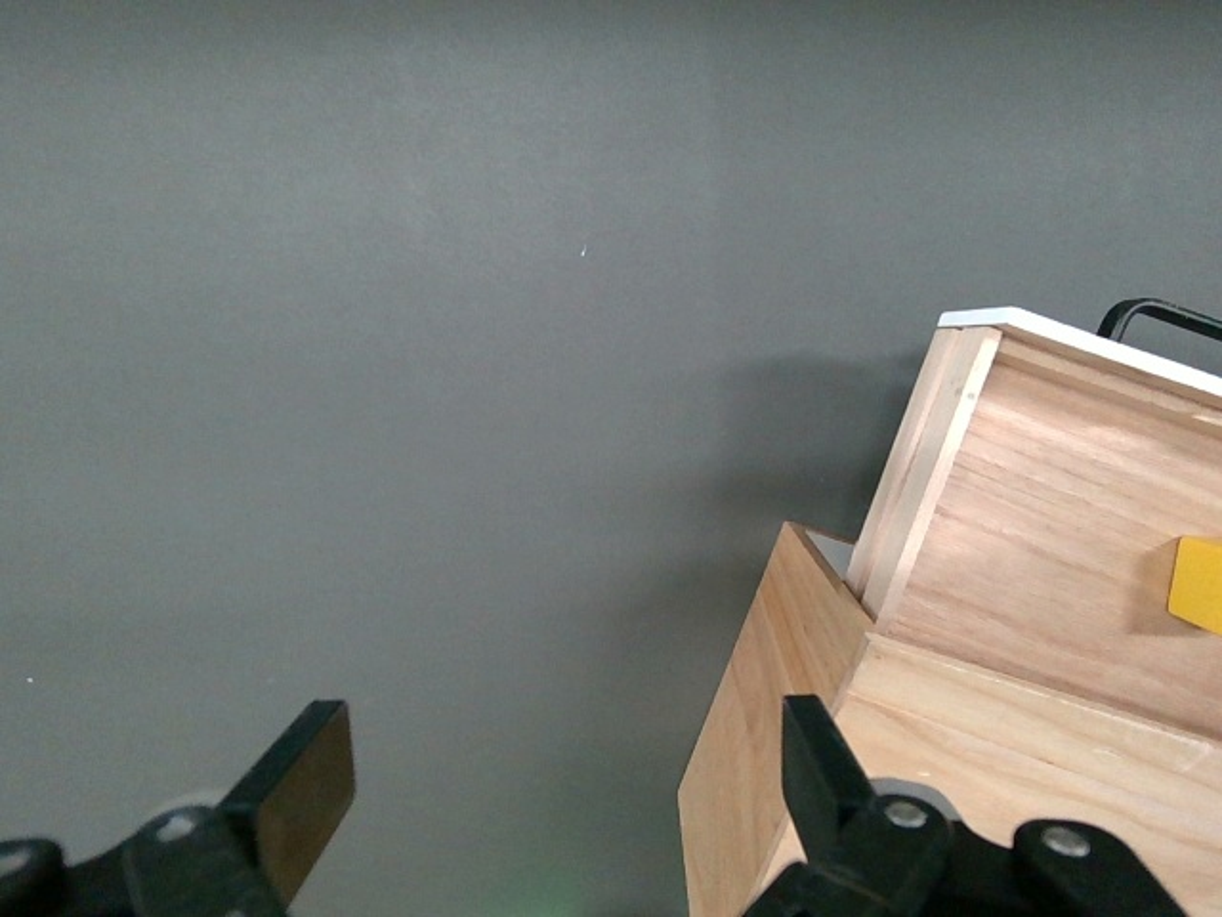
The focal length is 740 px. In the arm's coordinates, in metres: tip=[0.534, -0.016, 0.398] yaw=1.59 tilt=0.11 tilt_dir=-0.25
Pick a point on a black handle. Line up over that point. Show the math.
Black handle: at (1159, 310)
Spot straight below the gripper: (619, 444)
Error right in the picture ≈ 0.300 m
Error up in the picture ≈ 0.092 m
Picture right, in the arm's axes = (cos(yaw), sin(yaw)) = (cos(1.59), sin(1.59)) = (-0.019, 1.000)
Picture up, in the arm's axes = (-sin(yaw), cos(yaw)) = (-1.000, -0.019)
Move = error right · picture right + error up · picture up = 0.300 · (-0.019, 1.000) + 0.092 · (-1.000, -0.019) = (-0.098, 0.298) m
Target = tip + move = (0.534, -0.016) + (-0.098, 0.298) = (0.436, 0.282) m
Distance to move = √((-0.098)² + 0.298²) = 0.314 m
Lined up already (within 0.02 m)? 0.314 ≥ 0.02, so no
